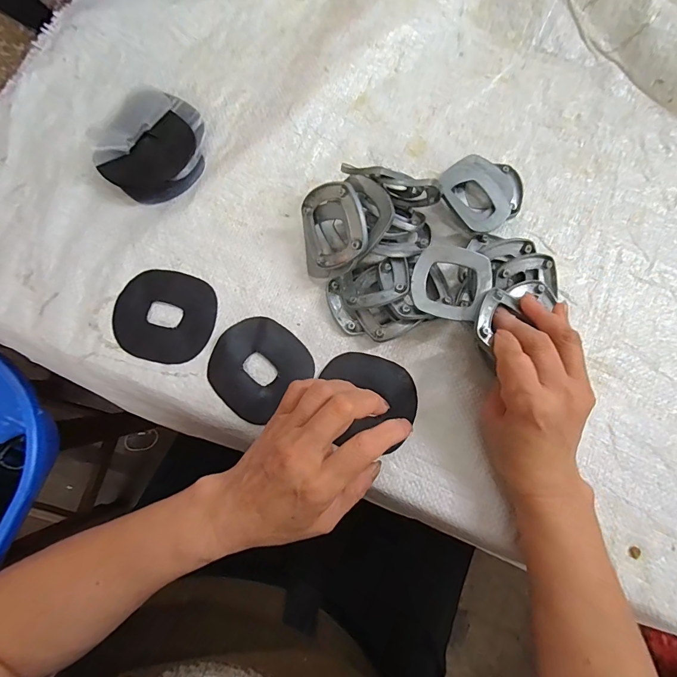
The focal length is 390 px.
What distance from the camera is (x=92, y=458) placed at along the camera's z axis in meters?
0.800

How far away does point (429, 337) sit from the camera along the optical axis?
32.8cm

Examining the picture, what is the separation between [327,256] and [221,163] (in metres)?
0.138

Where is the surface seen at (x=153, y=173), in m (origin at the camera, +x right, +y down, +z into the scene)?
(-0.163, -0.146, 0.343)

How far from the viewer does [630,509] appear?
11.91 inches

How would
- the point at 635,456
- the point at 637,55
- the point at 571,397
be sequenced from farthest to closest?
the point at 637,55
the point at 635,456
the point at 571,397

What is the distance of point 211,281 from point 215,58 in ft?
0.764

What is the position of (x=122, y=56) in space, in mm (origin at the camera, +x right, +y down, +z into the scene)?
(-211, -274, 379)

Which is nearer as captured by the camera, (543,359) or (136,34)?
(543,359)

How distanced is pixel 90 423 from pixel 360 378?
0.654 m

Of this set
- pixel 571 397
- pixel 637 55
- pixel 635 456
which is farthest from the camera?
pixel 637 55

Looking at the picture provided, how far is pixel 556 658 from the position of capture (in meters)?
0.241

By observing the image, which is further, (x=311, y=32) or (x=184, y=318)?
(x=311, y=32)

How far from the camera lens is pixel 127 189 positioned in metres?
0.344

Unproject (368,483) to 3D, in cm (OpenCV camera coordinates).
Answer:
(2.0, 9.9, 26.4)

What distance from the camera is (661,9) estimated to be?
1.174ft

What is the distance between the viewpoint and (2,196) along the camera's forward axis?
13.49 inches

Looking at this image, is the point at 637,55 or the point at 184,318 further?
the point at 637,55

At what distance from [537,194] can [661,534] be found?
0.297 meters

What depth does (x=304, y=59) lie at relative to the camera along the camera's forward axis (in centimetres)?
37.5

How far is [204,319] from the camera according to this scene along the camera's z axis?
1.063ft

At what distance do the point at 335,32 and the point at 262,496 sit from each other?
0.420 metres

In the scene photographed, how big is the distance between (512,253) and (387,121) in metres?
0.178
